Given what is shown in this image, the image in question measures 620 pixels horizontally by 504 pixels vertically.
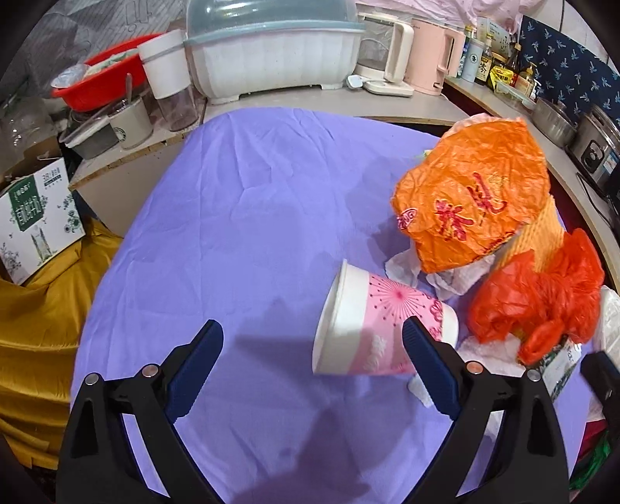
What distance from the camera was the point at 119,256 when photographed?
195 millimetres

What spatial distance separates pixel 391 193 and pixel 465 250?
124 mm

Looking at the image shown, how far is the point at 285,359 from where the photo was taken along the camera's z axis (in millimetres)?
157

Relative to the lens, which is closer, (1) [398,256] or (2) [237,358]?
(2) [237,358]

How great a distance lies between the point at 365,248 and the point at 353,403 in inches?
5.10

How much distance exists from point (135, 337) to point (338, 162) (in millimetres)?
281

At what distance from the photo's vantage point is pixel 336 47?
0.369 meters

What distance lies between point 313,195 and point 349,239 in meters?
0.062

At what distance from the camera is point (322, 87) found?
1.554 ft

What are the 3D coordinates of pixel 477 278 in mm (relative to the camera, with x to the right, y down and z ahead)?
(134, 21, 157)

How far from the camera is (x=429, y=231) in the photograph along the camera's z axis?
143 mm

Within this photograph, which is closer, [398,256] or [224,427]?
[224,427]

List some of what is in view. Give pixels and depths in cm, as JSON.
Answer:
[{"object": "white covered dish rack", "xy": [271, 58], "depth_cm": 36.2}, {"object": "pink paper cup", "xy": [381, 329], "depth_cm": 12.3}]

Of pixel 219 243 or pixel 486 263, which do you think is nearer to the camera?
pixel 486 263

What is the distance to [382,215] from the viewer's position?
0.229 metres

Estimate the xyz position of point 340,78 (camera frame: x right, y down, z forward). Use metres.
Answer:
(0.071, -0.412, 0.456)

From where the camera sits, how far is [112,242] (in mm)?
482

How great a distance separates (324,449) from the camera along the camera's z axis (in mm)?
122
